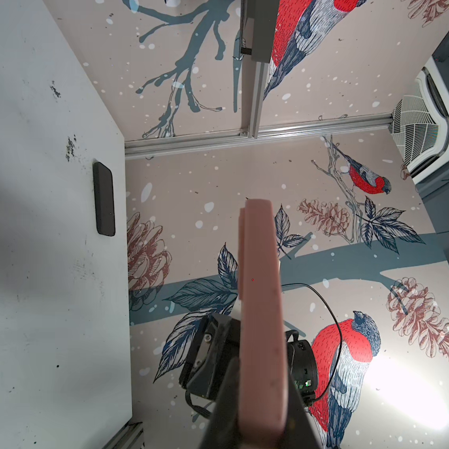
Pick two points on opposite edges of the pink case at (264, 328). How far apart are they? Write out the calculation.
Real size ≈ 1.0 cm
Opposite edges: (241, 328), (283, 328)
Apparent size = 283 - 241 = 42 px
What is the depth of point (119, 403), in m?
0.56
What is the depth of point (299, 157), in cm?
92.7
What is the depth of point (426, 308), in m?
0.78
